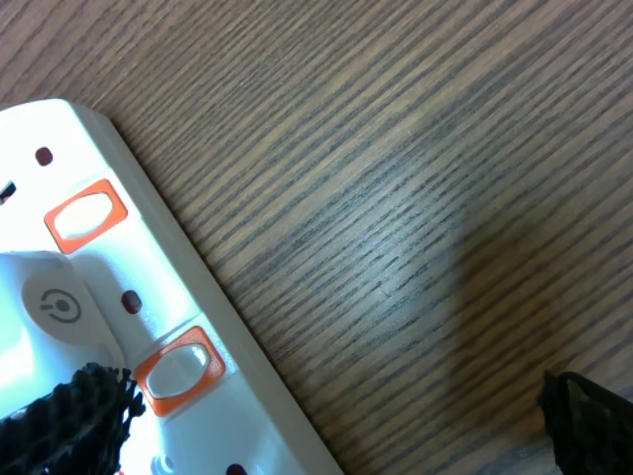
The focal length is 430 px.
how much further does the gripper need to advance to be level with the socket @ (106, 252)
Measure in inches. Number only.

1.5

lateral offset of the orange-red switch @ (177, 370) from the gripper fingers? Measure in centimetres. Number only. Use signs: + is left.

4.5

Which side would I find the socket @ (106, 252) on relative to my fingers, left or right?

left

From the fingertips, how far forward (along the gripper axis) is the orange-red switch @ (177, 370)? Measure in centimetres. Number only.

1.7

